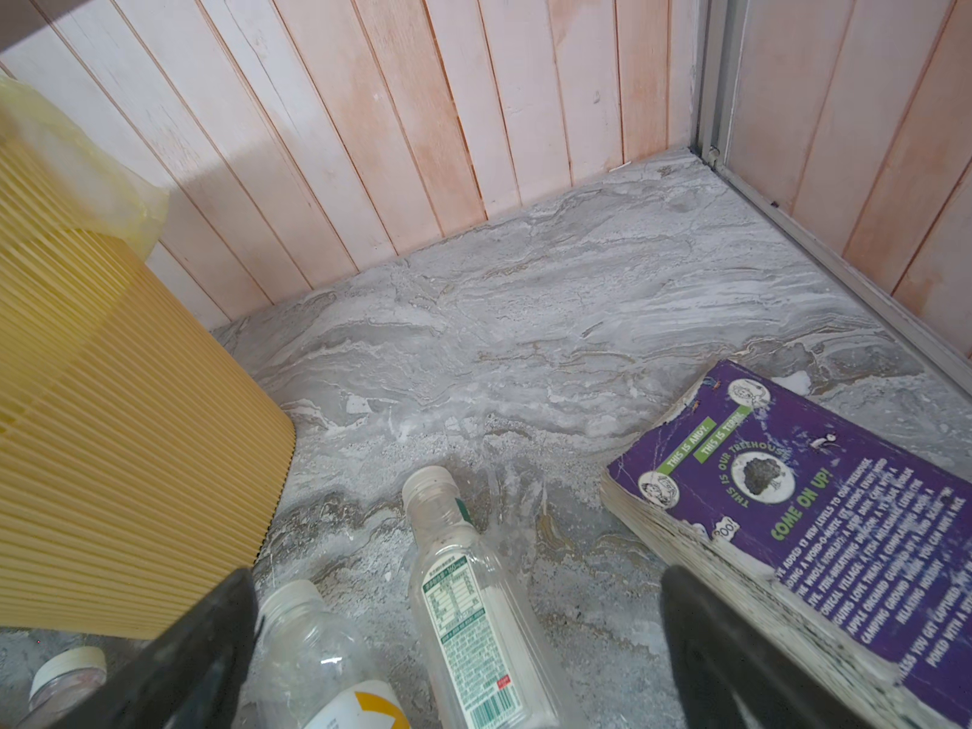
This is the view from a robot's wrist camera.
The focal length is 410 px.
From the camera's viewpoint, would 'go left of the bottle @ (494, 672)' be a good hint for finding the purple book?
A. yes
B. no
=> B
If I tell someone standing where the camera is to look left of the purple book to find the bottle @ (494, 672), is that correct advice?
A. no
B. yes
=> B
